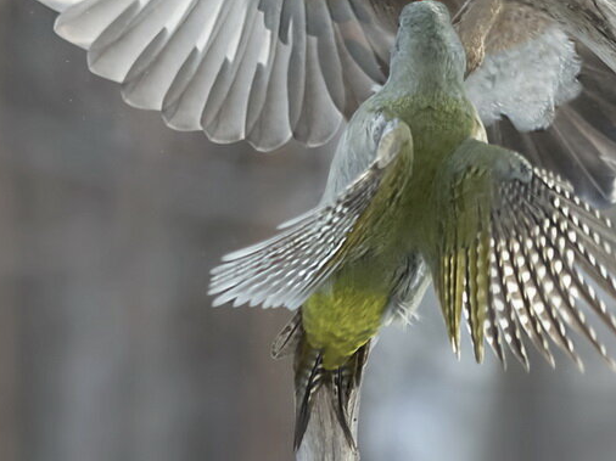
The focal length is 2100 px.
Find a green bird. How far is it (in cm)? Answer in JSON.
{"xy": [431, 236], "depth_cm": 110.6}
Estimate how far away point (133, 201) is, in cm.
162.6
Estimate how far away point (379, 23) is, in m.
1.273
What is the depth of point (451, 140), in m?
1.101
